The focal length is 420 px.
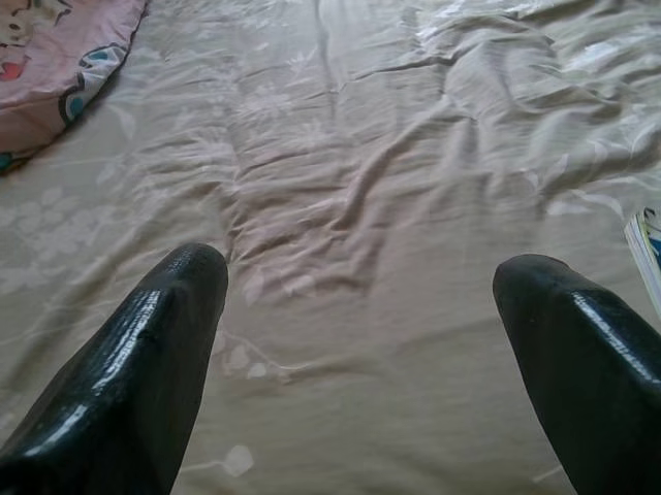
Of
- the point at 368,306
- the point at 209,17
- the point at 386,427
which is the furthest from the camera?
the point at 209,17

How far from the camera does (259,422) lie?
30.5cm

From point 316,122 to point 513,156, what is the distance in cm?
23.4

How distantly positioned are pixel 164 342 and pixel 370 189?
0.38 meters

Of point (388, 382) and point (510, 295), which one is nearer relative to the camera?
point (510, 295)

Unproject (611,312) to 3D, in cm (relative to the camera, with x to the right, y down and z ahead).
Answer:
(4.5, 1.0, 6.6)

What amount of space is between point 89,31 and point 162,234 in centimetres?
55.1

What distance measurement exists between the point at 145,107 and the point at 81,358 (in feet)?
2.08

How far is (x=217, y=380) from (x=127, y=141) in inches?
15.14

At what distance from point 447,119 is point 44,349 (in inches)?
18.53

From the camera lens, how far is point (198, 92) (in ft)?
2.01

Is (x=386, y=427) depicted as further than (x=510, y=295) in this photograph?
Yes

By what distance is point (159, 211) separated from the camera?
1.513 ft

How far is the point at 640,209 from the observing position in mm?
357

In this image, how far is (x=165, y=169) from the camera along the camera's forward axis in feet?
1.67

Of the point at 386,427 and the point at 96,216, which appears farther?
the point at 96,216

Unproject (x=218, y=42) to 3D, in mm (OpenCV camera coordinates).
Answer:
(-189, -347, 699)

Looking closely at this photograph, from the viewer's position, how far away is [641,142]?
40.2cm

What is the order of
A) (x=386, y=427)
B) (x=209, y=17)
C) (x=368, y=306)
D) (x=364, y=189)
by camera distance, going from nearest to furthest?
(x=386, y=427) → (x=368, y=306) → (x=364, y=189) → (x=209, y=17)

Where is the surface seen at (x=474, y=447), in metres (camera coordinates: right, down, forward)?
(0.095, 0.131, 0.272)

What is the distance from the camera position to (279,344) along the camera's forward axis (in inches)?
13.41

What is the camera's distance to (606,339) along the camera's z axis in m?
0.06

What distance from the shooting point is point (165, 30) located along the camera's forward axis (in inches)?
30.04
